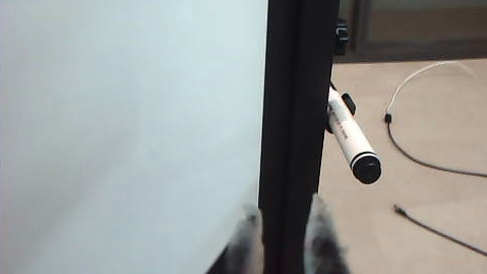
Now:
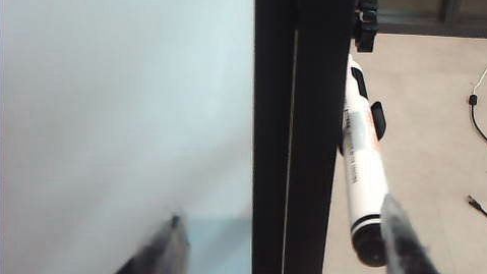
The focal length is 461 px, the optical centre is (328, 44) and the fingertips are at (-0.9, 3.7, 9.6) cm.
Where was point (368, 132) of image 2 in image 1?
[346, 111]
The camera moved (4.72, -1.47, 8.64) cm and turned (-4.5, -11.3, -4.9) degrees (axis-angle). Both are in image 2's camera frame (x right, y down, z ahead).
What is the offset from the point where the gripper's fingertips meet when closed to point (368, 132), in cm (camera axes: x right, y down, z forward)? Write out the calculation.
Same point in image 1: (346, 111)
Lens distortion: small
With the camera's turn undone = (346, 111) rotated by (4.5, 11.3, 4.9) degrees = (434, 81)
Parallax in x = 434 - 368 = 66 px
Pixels from centre = 434 - 328 = 106 px
Depth = (focal length * move right - pixels from centre * move ahead) / parallax = (461 * 4.72 - 106 * 8.64) / 66 = (2175.92 - 915.84) / 66 = 1260.08 / 66 = 19.1 cm
Right of the camera = (x - centre x) * depth / focal length = (368 - 328) * 19.1 / 461 = 1.7 cm
Down from the camera = (y - centre y) * depth / focal length = (132 - 44) * 19.1 / 461 = 3.6 cm
Offset = (right, down, depth) - fingertips = (1.7, 3.6, 19.1) - (-0.9, 3.7, 9.6) = (2.6, -0.1, 9.5) cm
If I closed now, would that point be between the fingertips? no
